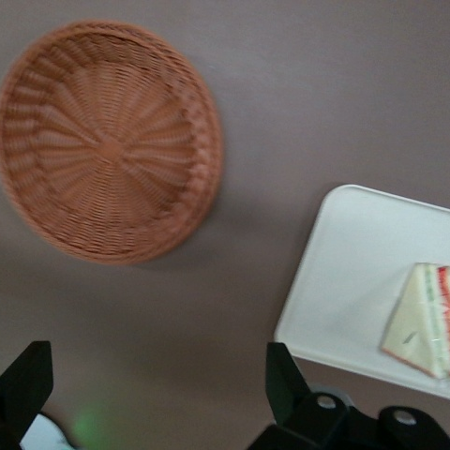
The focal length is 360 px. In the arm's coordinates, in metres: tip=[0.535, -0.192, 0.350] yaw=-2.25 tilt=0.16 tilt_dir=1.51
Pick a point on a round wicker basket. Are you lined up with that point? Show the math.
Round wicker basket: at (108, 138)
Spot straight below the gripper: (208, 211)
Gap right in the picture ≈ -0.136 m
Gap up in the picture ≈ 0.088 m
Picture right, in the arm's axes = (cos(yaw), sin(yaw)) = (cos(-2.25), sin(-2.25)) = (-0.628, -0.778)
Picture up, in the arm's axes = (-sin(yaw), cos(yaw)) = (0.778, -0.628)
Move = gap right · picture right + gap up · picture up = -0.136 · (-0.628, -0.778) + 0.088 · (0.778, -0.628) = (0.154, 0.051) m
Goal = tip + move = (0.535, -0.192) + (0.154, 0.051) = (0.689, -0.141) m
Distance to move = √(0.154² + 0.051²) = 0.162 m
Lined up (within 0.02 m)? 0.162 ≥ 0.02, so no
